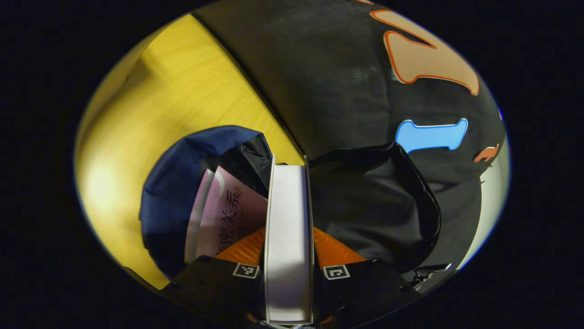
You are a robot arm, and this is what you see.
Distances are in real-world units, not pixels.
Euclidean the spot at (388, 83)–the spot at (269, 108): 0.309 metres
closer: the spot at (321, 97) or the spot at (349, 125): the spot at (321, 97)
distance the white-edged book located at (289, 215) to the spot at (349, 125): 0.324 metres
